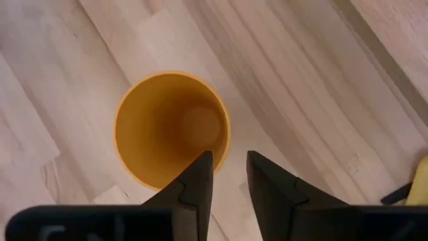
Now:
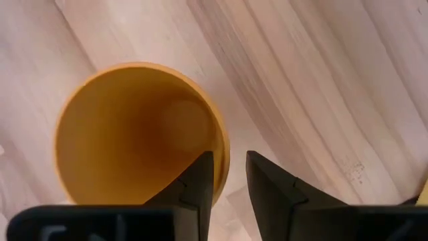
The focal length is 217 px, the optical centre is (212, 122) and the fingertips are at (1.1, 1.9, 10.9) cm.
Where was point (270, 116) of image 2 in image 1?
[273, 118]
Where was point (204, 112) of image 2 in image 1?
[217, 116]
